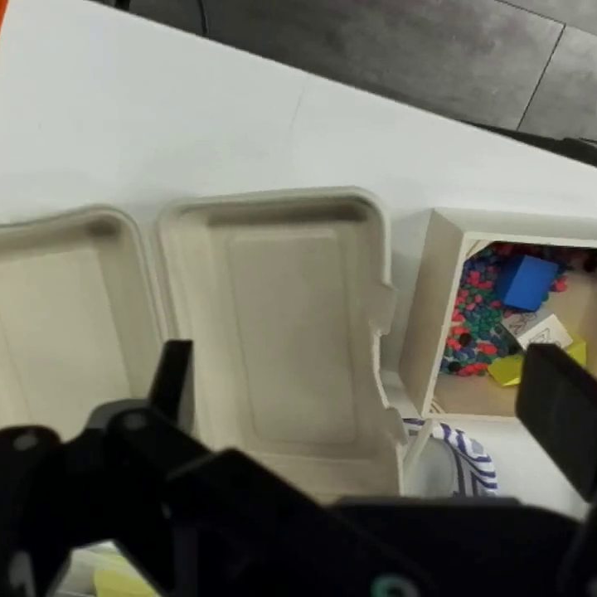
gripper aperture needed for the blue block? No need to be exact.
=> Roughly 34 mm.
